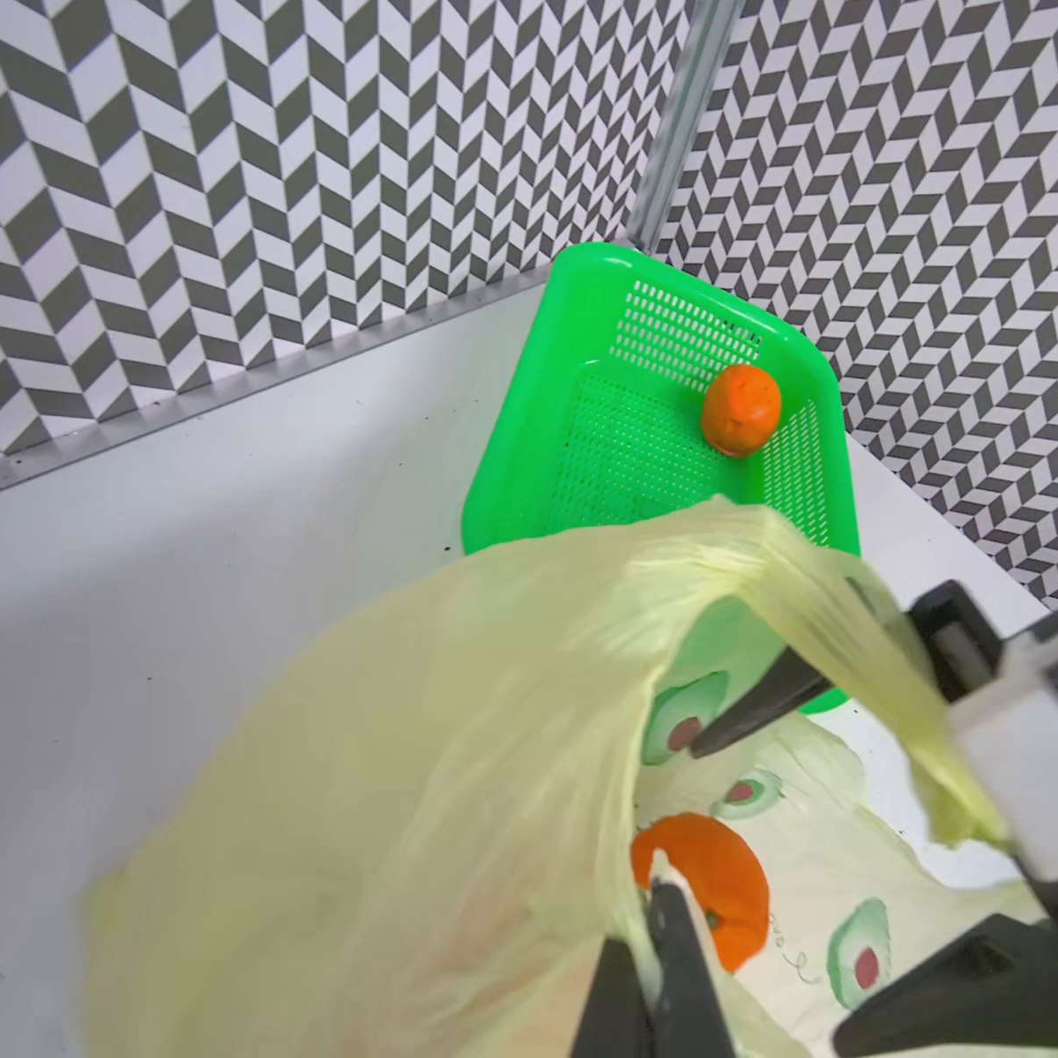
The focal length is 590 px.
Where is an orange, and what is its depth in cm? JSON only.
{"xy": [742, 398], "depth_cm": 51.8}
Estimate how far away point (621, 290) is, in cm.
50.7
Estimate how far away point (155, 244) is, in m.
0.345
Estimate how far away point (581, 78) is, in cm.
50.5
